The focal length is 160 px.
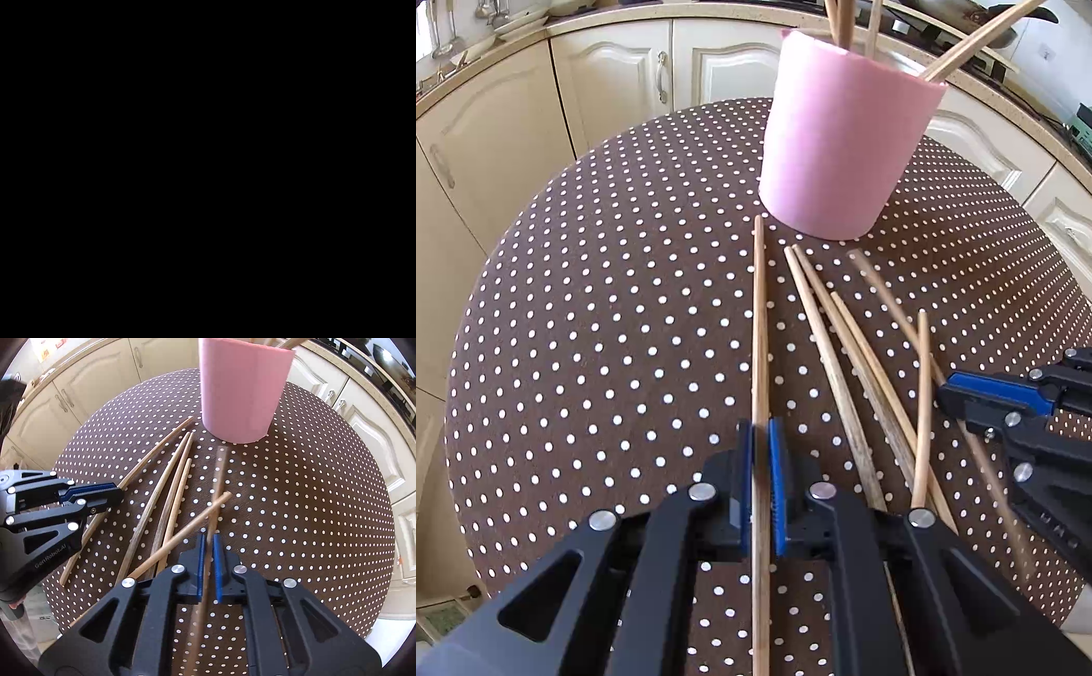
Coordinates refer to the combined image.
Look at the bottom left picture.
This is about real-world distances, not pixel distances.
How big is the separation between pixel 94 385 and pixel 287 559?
3.242 ft

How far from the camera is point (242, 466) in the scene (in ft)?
0.529

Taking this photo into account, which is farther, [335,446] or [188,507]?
[335,446]

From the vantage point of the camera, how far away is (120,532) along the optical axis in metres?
0.136

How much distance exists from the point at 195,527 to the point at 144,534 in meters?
0.048

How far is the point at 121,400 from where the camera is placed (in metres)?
0.208

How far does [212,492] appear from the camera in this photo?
0.493 ft

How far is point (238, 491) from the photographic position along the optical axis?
151 mm

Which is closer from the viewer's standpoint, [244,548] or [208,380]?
[208,380]

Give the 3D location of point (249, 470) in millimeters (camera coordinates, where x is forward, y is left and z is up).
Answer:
(159, -41, 28)

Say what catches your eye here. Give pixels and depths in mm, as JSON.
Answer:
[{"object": "pink cup", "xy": [244, 386], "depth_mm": 97}, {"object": "others", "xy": [182, 535], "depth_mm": 129}, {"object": "round dotted table", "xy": [298, 506], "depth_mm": 146}]

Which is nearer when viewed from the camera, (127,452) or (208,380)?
(208,380)

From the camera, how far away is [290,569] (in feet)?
0.412

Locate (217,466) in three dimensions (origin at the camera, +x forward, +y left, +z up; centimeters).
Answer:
(16.0, -0.8, 3.3)

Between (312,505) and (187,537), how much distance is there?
0.435ft

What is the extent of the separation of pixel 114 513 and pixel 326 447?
28.1 cm

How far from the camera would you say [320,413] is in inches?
8.11

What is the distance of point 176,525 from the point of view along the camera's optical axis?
13.8 cm
